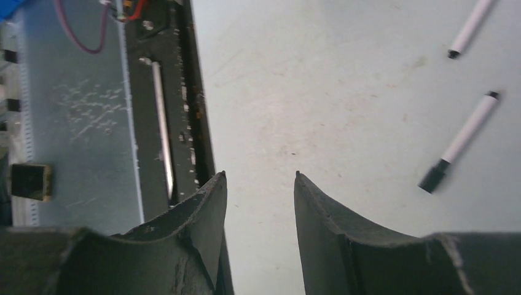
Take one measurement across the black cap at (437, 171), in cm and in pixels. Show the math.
Real size ~ 3.2 cm
Opposite edges: (424, 189), (446, 162)
Apparent size = sqrt((446 - 424)**2 + (189 - 162)**2) = 35 px
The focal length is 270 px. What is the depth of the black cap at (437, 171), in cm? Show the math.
Depth = focal length * real size / apparent size = 270 * 3.2 / 35 = 24.7 cm
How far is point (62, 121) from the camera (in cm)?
54.5
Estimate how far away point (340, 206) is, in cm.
9.5
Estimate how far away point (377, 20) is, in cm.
28.1
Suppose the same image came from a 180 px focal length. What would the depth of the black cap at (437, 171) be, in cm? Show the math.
Depth = focal length * real size / apparent size = 180 * 3.2 / 35 = 16.5 cm
